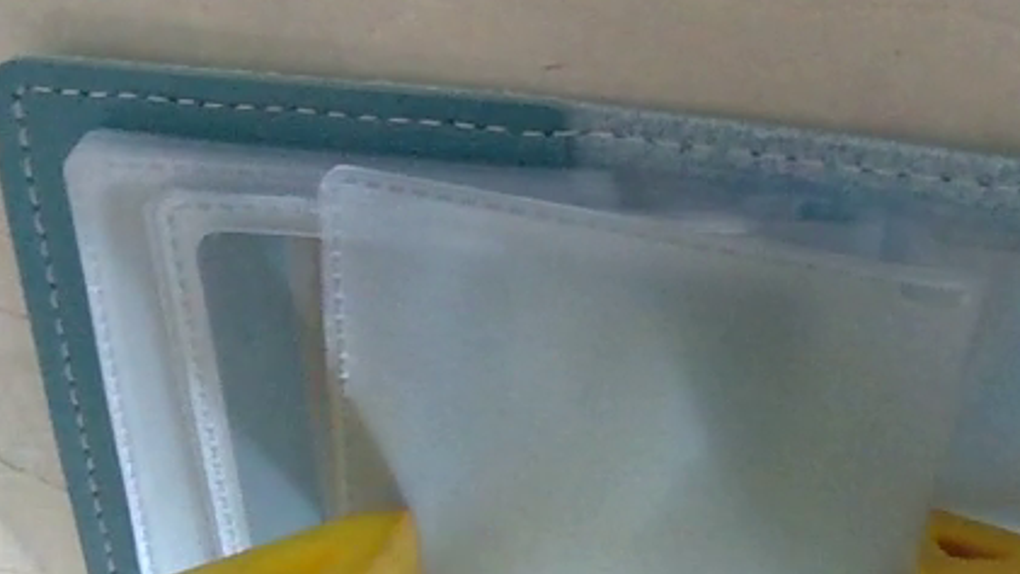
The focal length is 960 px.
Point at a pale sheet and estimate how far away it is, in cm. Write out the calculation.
Location: (655, 415)
Edges: (391, 473), (912, 561)
Apparent size = √((912 - 391)² + (561 - 473)²) = 528 px
Physical size ≈ 4.6 cm
Distance from the camera = focal length × physical size / apparent size = 960 × 4.6 / 528 = 8.4 cm
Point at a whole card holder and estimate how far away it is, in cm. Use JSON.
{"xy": [37, 245], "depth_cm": 10.2}
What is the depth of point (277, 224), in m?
0.090
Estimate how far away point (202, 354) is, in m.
0.099
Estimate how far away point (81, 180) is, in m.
0.094
